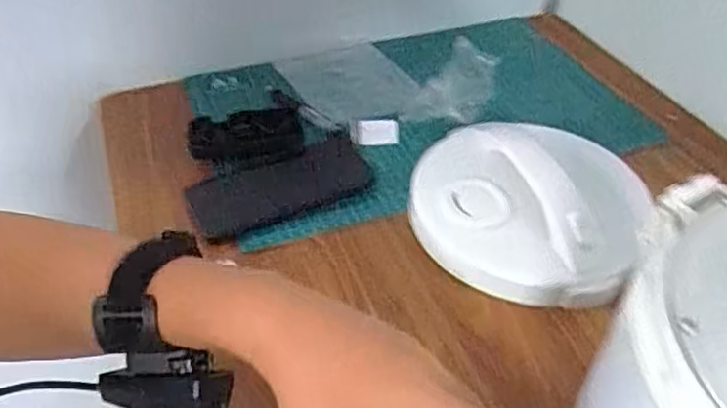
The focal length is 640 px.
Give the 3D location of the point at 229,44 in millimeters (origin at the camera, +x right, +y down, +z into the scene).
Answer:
(-172, -205, 822)

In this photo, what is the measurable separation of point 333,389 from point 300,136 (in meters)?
0.37

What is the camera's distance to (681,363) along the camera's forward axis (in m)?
0.24

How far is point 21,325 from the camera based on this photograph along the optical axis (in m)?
0.35

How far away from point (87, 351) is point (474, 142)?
0.37m

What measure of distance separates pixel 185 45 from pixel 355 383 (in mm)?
650

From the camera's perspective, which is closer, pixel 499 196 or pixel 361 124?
pixel 499 196

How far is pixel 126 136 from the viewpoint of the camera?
662 millimetres

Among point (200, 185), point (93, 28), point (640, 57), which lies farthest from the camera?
point (640, 57)

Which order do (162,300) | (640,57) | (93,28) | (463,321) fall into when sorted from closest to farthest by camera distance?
(162,300)
(463,321)
(93,28)
(640,57)

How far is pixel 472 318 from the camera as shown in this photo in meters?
0.49

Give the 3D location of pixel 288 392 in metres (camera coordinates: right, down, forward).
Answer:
(-0.035, 0.088, 0.299)

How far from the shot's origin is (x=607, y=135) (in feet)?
2.29

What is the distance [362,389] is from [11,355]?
20.1 cm

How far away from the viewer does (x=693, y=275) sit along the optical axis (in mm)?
263

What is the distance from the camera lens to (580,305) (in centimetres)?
48.5

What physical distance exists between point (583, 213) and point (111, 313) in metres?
0.34

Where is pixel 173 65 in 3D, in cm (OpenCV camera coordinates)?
(-26.8, -19.5, 90.4)

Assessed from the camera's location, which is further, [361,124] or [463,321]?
[361,124]

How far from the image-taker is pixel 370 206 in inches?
22.62

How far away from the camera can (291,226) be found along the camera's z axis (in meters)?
0.56

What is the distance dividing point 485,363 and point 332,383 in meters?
0.20

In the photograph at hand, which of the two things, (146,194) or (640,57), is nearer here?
(146,194)
